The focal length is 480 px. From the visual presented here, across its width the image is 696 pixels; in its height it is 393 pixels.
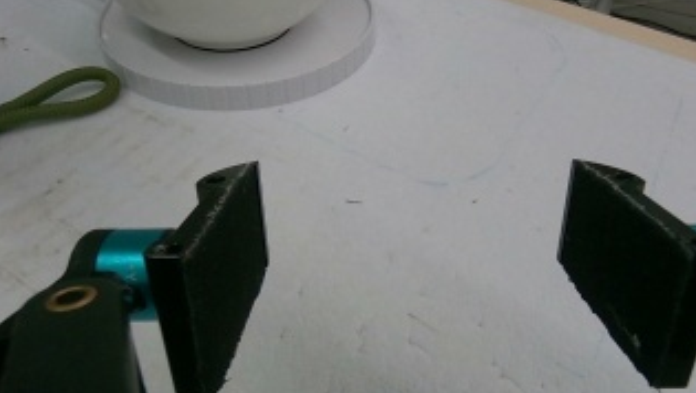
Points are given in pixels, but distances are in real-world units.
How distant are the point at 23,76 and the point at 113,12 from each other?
6.4 cm

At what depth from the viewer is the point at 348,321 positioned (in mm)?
175

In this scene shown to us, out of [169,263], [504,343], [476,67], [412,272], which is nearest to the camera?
[169,263]

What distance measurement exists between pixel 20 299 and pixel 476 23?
304 mm

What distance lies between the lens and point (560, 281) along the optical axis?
187 mm

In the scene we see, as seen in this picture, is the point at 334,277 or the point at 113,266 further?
the point at 334,277

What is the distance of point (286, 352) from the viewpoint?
167 millimetres

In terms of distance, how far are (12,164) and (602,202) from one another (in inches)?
9.75

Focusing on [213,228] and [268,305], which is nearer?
[213,228]

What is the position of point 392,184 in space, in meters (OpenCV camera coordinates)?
(0.021, -0.005, 0.225)

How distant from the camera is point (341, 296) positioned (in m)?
0.182

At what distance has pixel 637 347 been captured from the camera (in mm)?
85

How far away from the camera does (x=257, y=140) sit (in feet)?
0.803

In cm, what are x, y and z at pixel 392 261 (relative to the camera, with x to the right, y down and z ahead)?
(1.8, 2.7, 19.4)

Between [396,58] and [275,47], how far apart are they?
0.246ft

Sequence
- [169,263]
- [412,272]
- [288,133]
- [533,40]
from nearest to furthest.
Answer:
[169,263], [412,272], [288,133], [533,40]

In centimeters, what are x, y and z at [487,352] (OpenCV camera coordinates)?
(5.0, 5.6, 16.7)

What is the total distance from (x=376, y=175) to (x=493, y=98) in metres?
0.095

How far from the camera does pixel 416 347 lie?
168mm

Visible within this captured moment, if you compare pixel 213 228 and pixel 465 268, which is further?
pixel 465 268

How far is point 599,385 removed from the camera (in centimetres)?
15.8

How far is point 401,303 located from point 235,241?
0.098 meters

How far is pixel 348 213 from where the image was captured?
0.212 meters
